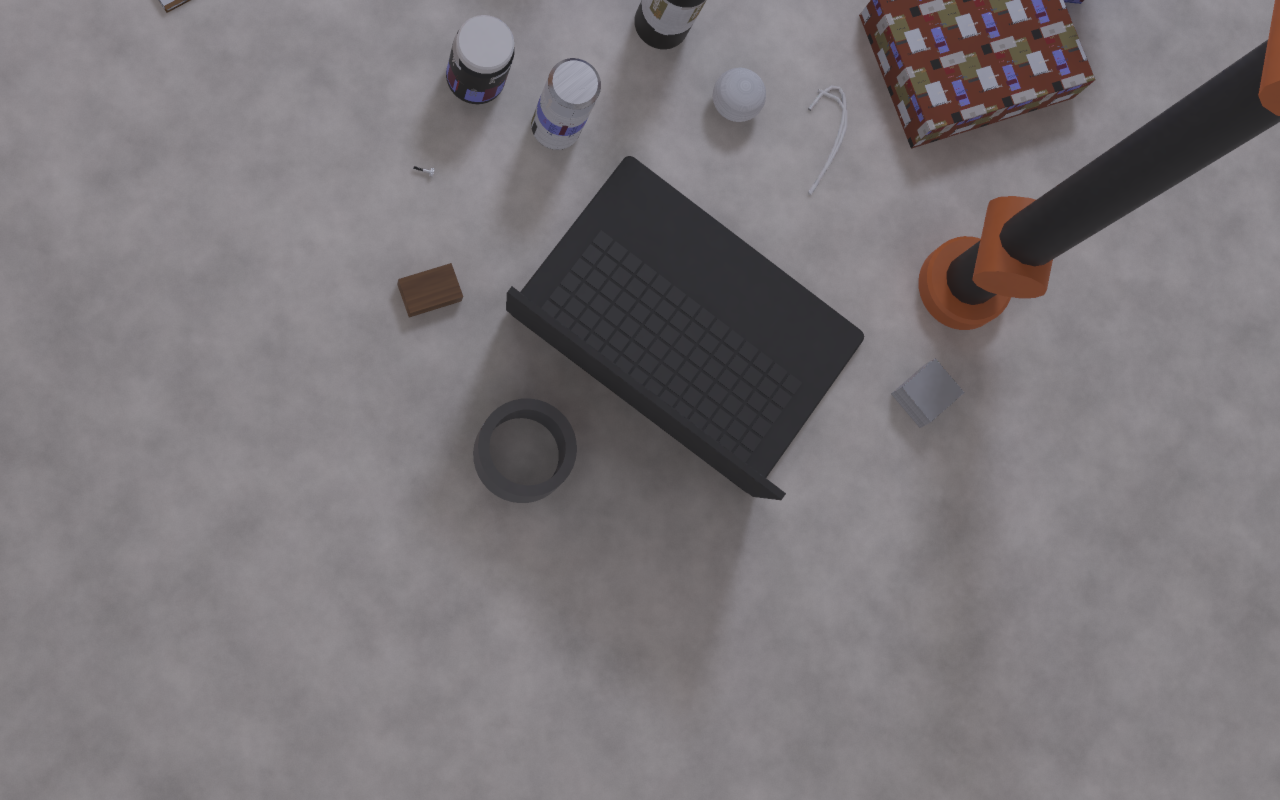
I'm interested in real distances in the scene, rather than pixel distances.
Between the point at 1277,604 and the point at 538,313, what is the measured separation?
0.891 m

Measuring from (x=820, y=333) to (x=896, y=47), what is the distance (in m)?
0.318

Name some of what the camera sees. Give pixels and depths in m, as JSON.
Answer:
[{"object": "can", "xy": [565, 103], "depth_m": 1.824}, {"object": "block", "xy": [430, 290], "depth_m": 1.879}]

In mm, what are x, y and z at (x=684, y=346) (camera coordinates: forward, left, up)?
(1926, -46, 55)

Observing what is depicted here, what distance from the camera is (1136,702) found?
196.0 centimetres

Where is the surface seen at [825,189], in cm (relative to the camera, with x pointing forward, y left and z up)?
(200.3, -20.0, 22.6)

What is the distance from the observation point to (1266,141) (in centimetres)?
211.6

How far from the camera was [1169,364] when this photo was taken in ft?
6.695

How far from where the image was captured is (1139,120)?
2090 mm

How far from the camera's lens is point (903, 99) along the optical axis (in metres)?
2.008

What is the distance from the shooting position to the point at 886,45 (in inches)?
78.98

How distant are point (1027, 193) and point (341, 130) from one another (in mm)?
747

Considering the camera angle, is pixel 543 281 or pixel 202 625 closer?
pixel 202 625

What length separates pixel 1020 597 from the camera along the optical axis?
1.958 metres

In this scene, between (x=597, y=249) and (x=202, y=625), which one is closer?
(x=202, y=625)

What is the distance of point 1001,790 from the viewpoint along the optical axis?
1.914 m

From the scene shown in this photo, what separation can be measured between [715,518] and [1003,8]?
63.9cm
